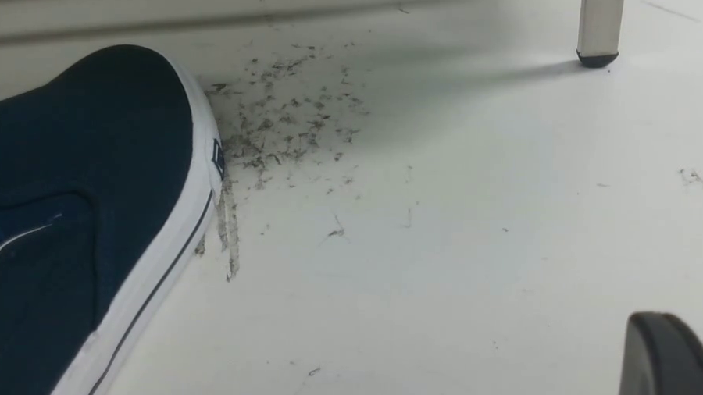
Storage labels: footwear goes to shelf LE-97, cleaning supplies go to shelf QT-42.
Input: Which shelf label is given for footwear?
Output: Footwear goes to shelf LE-97.
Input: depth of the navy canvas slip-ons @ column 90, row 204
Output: 269 mm
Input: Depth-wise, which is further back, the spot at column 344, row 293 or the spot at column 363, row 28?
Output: the spot at column 363, row 28
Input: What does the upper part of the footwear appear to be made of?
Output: It appears to be made of fabric, probably canvas.
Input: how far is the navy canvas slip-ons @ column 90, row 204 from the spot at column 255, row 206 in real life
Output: 80 mm
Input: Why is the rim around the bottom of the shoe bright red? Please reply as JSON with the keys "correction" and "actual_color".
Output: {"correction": "The rim around the bottom of the shoe is not red.", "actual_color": "white with a dark stripe"}
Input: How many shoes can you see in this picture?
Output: There is one shoe in view.
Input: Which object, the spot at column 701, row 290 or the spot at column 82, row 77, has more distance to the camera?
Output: the spot at column 82, row 77
